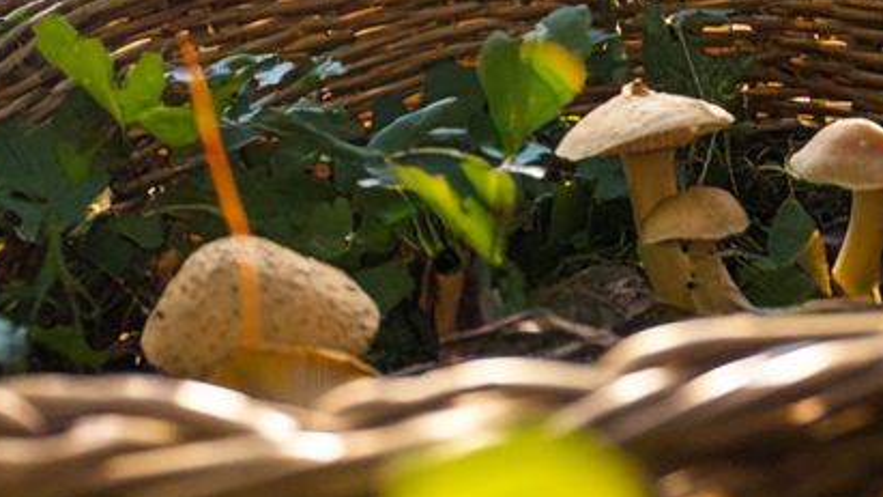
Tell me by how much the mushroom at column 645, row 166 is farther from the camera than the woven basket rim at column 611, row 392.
30.2 cm.

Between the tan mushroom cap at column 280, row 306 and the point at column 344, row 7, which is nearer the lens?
The tan mushroom cap at column 280, row 306.

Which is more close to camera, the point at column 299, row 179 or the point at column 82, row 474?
The point at column 82, row 474.

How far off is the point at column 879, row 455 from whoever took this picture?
50.3 cm.

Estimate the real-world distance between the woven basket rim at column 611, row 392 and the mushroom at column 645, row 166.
30.4 cm.

